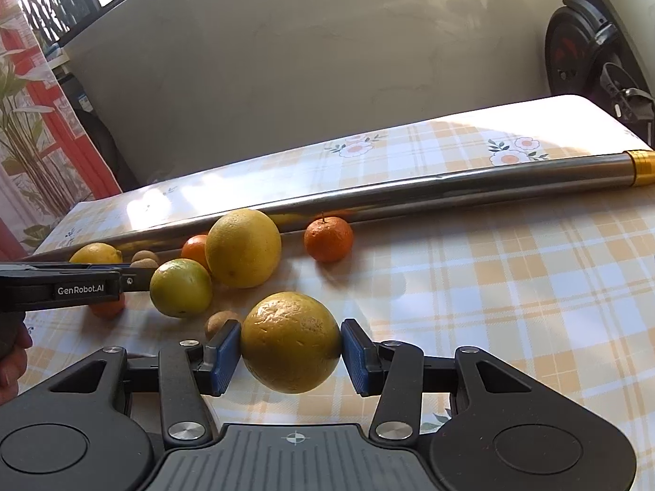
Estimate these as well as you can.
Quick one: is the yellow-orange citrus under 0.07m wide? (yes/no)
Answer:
Yes.
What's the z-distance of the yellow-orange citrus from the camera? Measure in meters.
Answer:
0.121m.
